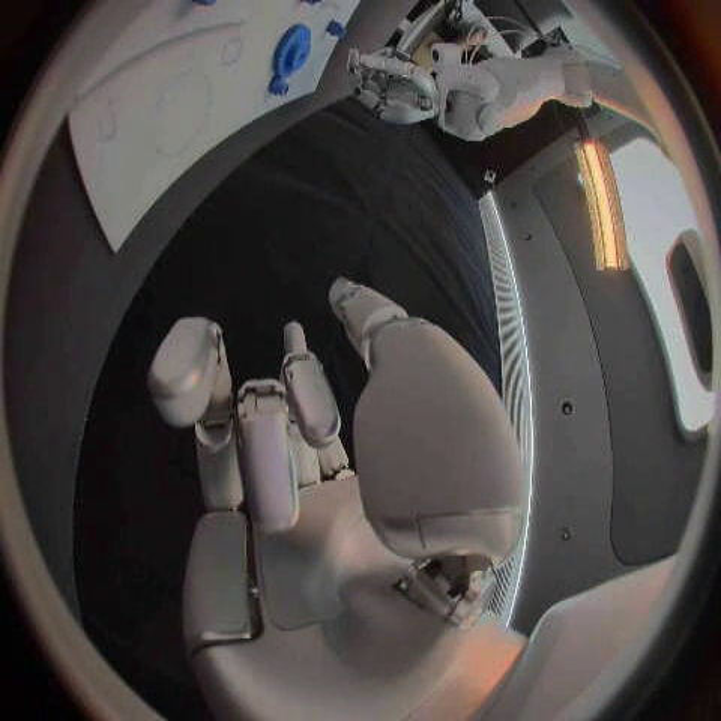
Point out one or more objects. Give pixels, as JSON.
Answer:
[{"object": "bright strip light", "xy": [595, 182]}]

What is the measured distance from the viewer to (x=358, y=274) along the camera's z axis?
760mm
